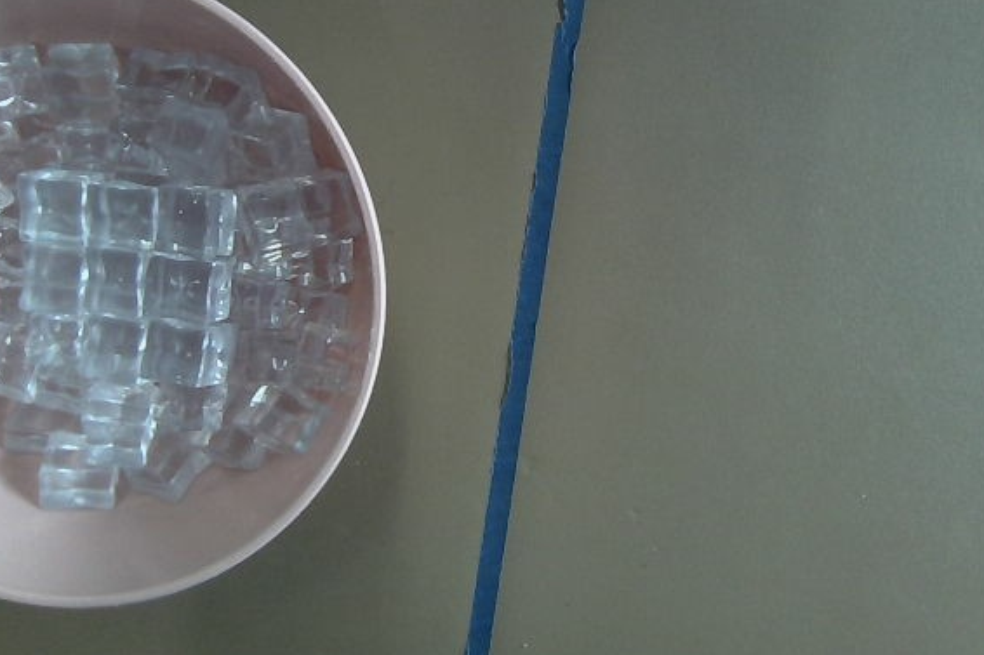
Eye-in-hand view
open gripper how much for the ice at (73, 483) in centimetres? To grasp the ice at (73, 483), the gripper must open about 2.7 centimeters.
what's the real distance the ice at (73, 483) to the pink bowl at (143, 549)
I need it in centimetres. The 3D distance between the ice at (73, 483) and the pink bowl at (143, 549) comes to 4.0 centimeters.
